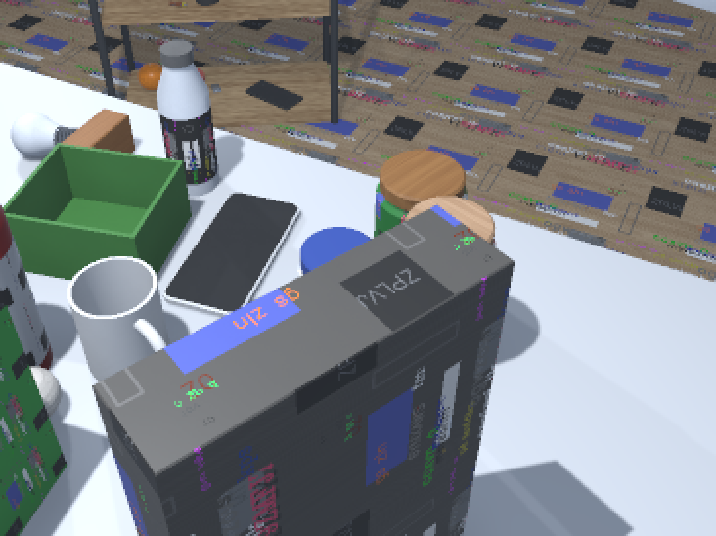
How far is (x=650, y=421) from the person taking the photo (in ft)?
2.13

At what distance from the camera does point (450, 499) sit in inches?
20.16

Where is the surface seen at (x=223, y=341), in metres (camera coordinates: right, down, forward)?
(-0.057, 0.031, 0.352)

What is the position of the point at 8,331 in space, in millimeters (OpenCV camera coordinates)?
(-213, 39, 499)

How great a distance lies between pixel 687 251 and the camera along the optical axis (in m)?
1.88

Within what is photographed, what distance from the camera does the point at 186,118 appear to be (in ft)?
2.54

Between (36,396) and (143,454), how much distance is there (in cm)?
26.9

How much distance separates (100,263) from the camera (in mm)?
649

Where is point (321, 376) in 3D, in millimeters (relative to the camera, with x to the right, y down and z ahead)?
(-15, 44, 341)

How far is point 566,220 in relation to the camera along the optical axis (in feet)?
6.39

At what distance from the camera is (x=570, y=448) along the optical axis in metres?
0.63

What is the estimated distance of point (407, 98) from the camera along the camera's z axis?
2322mm

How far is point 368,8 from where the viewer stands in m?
2.72
